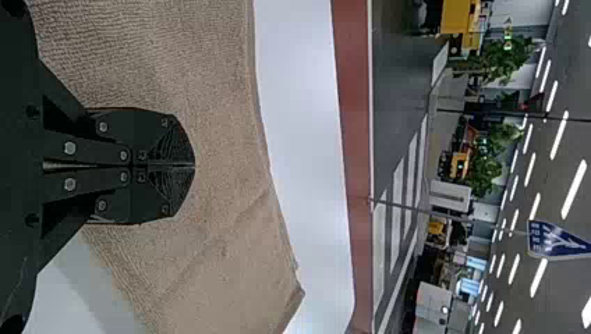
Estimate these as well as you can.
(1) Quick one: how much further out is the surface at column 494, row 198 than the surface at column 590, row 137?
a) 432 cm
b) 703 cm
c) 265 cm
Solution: b)
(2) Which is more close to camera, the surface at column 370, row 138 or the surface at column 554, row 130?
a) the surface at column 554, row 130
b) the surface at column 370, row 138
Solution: b)
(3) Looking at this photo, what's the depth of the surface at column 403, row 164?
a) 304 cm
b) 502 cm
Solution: b)
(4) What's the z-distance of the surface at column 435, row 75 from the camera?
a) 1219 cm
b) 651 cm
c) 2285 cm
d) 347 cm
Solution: b)
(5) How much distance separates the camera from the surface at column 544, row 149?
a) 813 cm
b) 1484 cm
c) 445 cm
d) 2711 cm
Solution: a)
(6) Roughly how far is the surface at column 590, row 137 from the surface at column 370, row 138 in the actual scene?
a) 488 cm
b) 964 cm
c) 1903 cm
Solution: a)
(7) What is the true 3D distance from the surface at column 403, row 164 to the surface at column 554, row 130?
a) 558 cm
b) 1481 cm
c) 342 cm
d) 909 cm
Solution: a)
